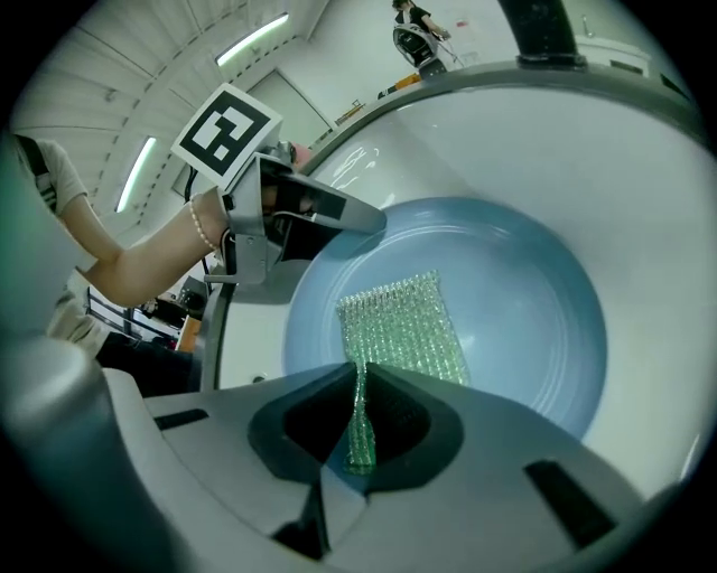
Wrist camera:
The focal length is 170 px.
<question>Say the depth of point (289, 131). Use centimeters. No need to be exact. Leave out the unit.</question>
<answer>277</answer>
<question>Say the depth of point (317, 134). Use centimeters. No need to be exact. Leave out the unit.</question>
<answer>305</answer>
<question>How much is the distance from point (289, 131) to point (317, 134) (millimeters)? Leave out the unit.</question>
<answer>631</answer>
